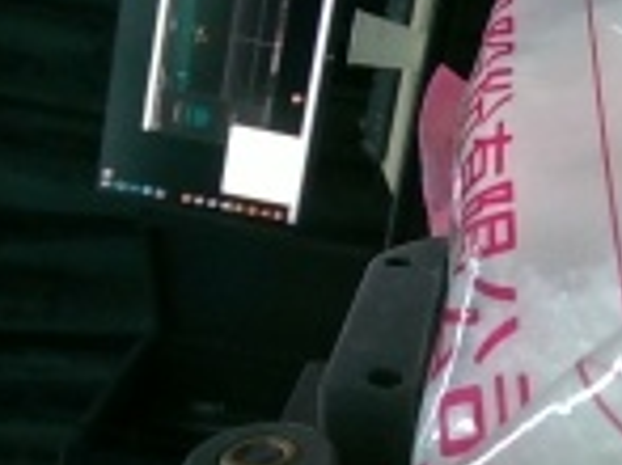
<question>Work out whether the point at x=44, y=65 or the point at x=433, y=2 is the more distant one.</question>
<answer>point at x=44, y=65</answer>
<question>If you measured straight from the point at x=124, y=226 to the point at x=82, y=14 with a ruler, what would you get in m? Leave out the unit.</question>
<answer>0.46</answer>
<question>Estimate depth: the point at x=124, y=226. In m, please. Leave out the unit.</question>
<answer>2.26</answer>
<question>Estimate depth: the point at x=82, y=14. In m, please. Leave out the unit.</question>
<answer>2.21</answer>
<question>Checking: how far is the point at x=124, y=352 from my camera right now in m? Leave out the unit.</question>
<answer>2.29</answer>
